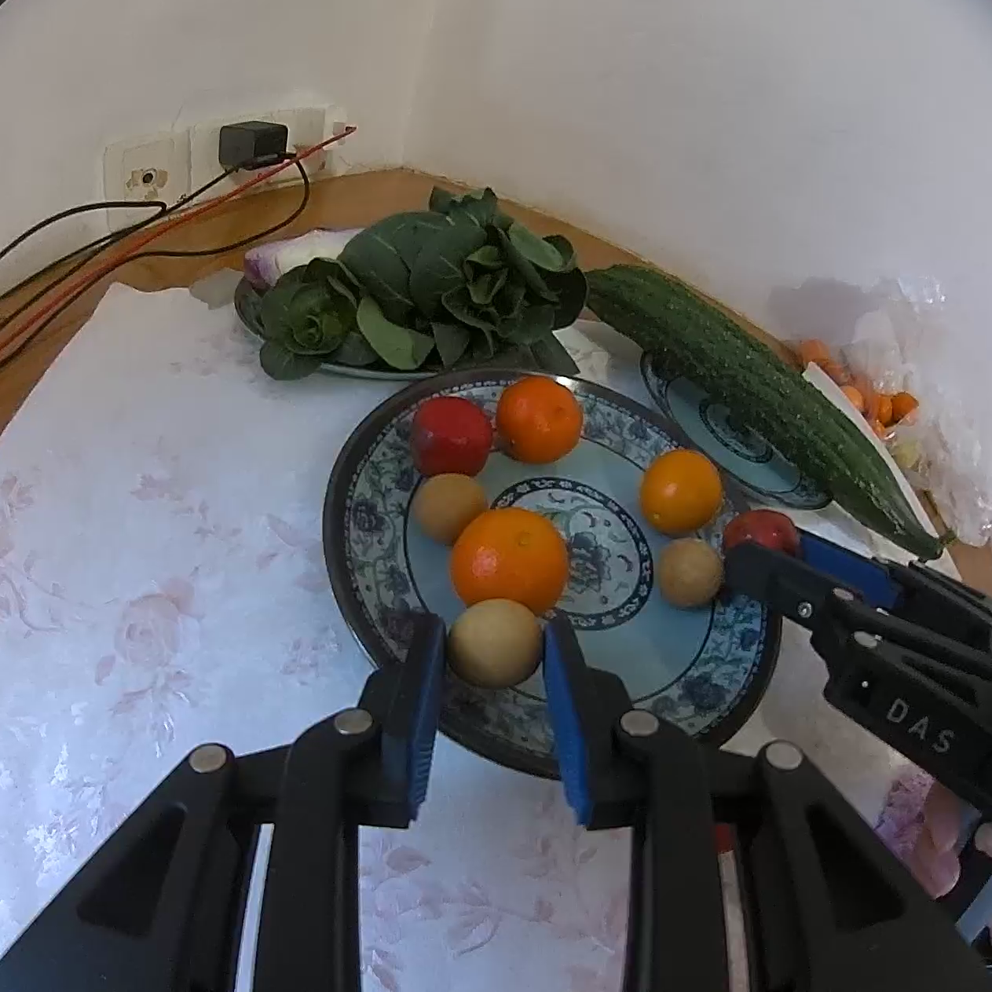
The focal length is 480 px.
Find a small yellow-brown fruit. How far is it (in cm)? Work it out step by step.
Pixel: (496, 653)
Opposite edges: (493, 689), (496, 599)
Apparent span = sqrt((496 - 493)^2 + (689 - 599)^2) = 90 px
Physical span: about 2.2 cm
Distance = focal length * physical span / apparent span = 480 * 2.2 / 90 = 11.7 cm
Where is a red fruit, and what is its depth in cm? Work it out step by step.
Pixel: (452, 435)
Opposite edges: (410, 436), (494, 436)
Apparent span = 494 - 410 = 84 px
Physical span: about 3.0 cm
Distance = focal length * physical span / apparent span = 480 * 3.0 / 84 = 17.1 cm
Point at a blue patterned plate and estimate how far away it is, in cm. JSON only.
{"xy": [362, 521], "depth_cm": 15.3}
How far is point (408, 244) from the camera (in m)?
0.18
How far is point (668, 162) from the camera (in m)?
0.39
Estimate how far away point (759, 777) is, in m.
0.06
